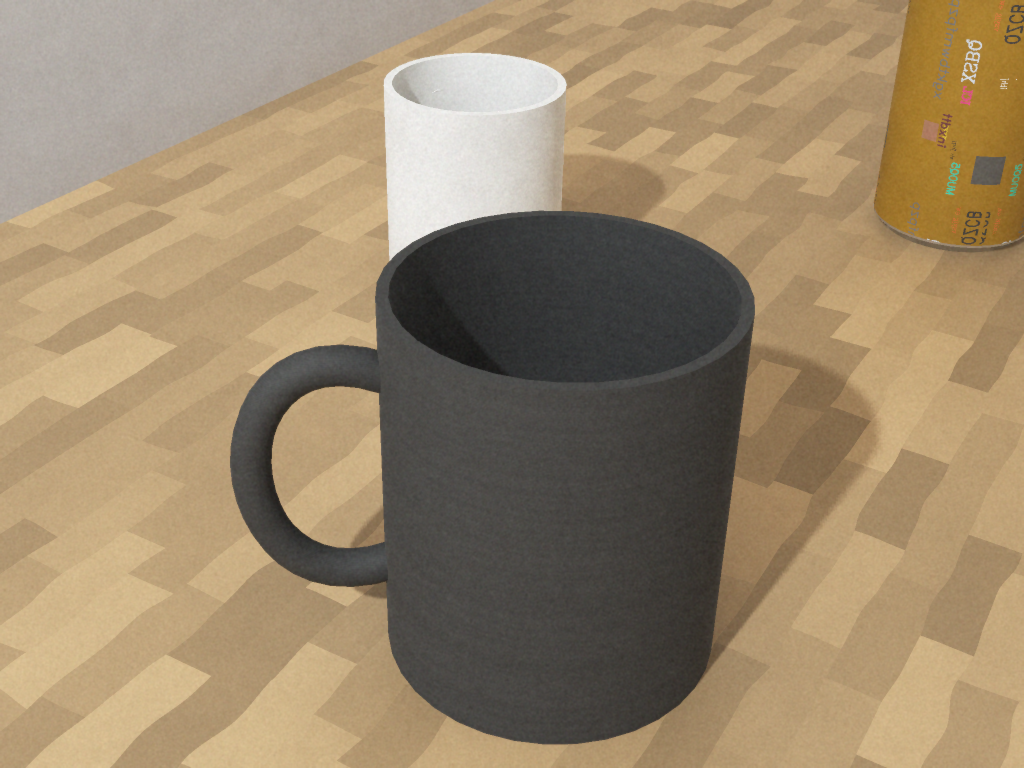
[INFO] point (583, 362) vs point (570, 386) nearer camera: Point (570, 386).
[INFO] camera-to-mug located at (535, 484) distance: 29.1 cm.
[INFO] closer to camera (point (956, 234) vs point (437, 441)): Point (437, 441).
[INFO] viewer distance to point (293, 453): 43.5 cm.
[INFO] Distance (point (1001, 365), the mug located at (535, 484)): 26.5 cm.
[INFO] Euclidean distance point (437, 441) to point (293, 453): 14.9 cm.
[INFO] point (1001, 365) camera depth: 49.1 cm.
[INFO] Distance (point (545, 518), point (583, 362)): 8.5 cm.
